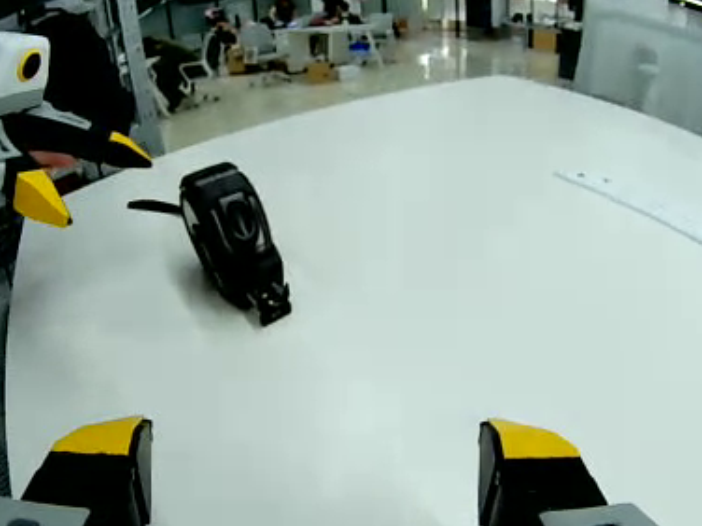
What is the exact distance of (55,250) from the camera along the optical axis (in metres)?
0.353

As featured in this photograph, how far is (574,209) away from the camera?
1.130 feet

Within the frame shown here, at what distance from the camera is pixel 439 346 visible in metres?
0.233

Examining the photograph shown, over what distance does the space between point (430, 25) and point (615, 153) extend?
227.15 inches

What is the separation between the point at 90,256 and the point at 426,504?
370 mm

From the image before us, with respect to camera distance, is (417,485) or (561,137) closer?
(417,485)

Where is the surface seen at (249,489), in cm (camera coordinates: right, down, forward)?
(-4.6, 11.0, 16.4)

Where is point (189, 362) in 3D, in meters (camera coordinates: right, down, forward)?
(-0.101, 0.066, 0.232)

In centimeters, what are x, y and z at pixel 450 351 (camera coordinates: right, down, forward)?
(6.0, 5.4, 22.8)

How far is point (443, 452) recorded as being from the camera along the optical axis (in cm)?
17.7

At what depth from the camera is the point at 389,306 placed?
265 mm

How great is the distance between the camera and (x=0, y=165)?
0.172m

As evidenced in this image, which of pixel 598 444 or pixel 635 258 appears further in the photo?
pixel 635 258

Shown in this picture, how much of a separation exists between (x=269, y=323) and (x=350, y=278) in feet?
0.228

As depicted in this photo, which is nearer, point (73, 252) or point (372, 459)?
point (372, 459)

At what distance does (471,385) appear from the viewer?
20.8 centimetres

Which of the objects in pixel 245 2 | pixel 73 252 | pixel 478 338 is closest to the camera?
pixel 478 338

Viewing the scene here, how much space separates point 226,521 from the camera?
149mm

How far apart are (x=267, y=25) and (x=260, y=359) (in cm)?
562.6

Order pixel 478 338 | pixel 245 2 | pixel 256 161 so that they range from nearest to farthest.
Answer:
1. pixel 478 338
2. pixel 256 161
3. pixel 245 2

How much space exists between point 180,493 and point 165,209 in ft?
1.074

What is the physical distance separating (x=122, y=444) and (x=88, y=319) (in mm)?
238

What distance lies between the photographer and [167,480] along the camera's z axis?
0.536 feet
